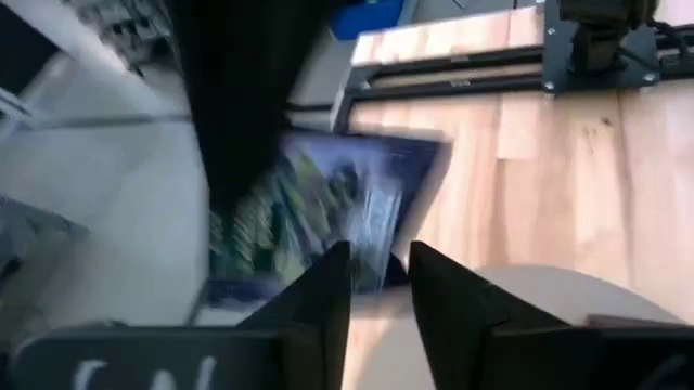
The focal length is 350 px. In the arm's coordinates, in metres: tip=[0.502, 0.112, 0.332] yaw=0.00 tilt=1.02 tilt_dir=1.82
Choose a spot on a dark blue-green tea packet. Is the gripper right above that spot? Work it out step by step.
Dark blue-green tea packet: pixel (324, 206)
Where the gripper would land: below the picture
Gap right in the picture ≈ -0.014 m
Gap up in the picture ≈ 0.016 m
Picture right, in the arm's axes = (cos(yaw), sin(yaw)) = (cos(0.00), sin(0.00)) = (1.000, 0.000)
Picture up, in the arm's axes = (-sin(yaw), cos(yaw)) = (0.000, 1.000)
Move = gap right * picture right + gap up * picture up = -0.014 * (1.000, 0.000) + 0.016 * (0.000, 1.000) = (-0.014, 0.016) m
Target = tip + move = (0.502, 0.112) + (-0.014, 0.016) = (0.488, 0.128) m
Length of the move = sqrt((-0.014)^2 + 0.016^2) = 0.021 m
Lined up (within 0.02 m)? 0.021 >= 0.02, so no
